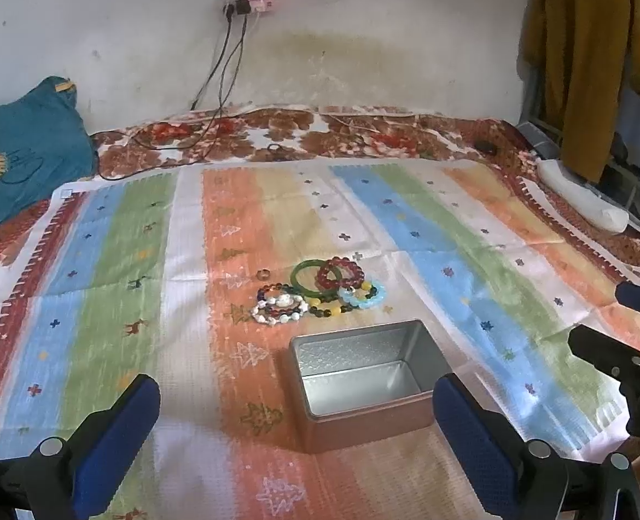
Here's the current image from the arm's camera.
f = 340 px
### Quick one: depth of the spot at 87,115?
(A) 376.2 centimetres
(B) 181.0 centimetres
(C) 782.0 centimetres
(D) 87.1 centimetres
D

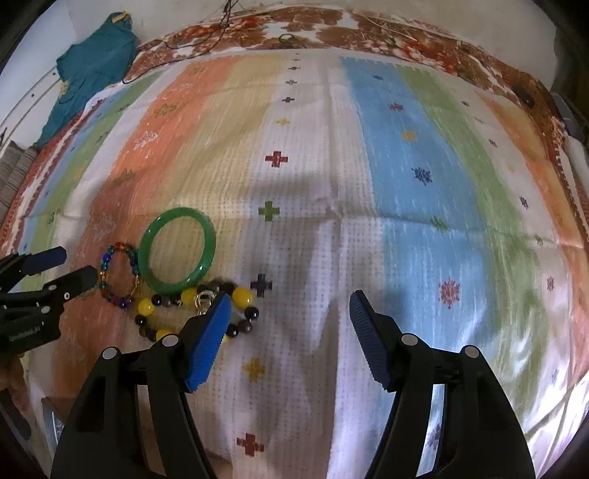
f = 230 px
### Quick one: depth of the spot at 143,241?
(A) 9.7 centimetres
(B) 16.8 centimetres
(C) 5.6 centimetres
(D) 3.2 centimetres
B

